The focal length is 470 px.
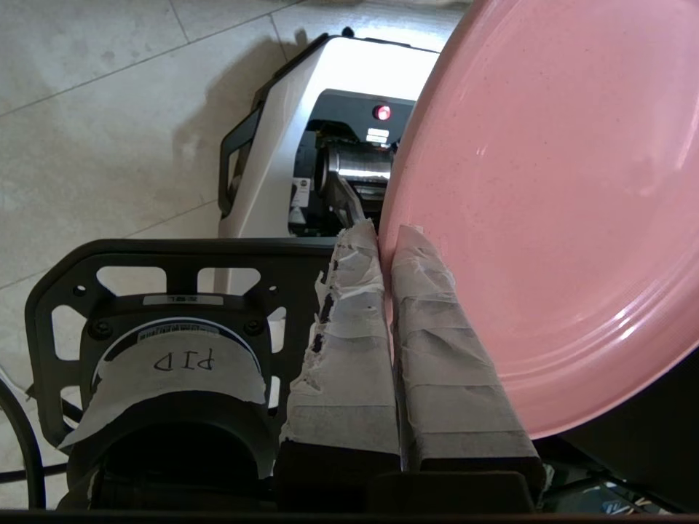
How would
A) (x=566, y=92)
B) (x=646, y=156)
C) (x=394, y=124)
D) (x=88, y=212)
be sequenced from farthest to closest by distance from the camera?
(x=88, y=212)
(x=394, y=124)
(x=646, y=156)
(x=566, y=92)

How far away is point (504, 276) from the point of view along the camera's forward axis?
0.18m

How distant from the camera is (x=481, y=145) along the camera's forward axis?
0.497 ft

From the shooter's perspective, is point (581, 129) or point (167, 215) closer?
point (581, 129)

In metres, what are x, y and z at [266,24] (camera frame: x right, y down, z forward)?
(-0.178, -0.511, 1.019)

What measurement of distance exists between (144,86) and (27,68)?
0.726 ft

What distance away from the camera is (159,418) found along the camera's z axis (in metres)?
0.18

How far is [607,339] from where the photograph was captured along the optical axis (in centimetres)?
20.5

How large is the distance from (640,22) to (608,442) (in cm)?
26.2

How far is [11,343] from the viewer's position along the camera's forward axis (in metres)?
1.17

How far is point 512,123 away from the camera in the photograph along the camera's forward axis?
15.3 centimetres

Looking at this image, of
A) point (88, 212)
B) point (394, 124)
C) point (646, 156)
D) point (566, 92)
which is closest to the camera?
point (566, 92)

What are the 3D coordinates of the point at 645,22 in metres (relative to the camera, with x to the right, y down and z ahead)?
(0.096, -0.078, 0.155)

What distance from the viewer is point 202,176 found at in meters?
1.11

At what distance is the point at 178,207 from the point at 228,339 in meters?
0.97

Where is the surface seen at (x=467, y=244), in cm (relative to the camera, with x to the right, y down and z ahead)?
(4.1, -0.6, 16.6)

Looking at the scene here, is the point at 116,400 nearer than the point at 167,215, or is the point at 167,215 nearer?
the point at 116,400

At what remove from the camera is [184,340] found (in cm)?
22.4

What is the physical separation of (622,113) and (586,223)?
0.04 m

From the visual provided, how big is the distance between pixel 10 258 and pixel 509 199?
124.8cm

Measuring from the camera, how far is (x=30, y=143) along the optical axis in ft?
3.28

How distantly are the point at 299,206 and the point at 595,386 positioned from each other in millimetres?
827
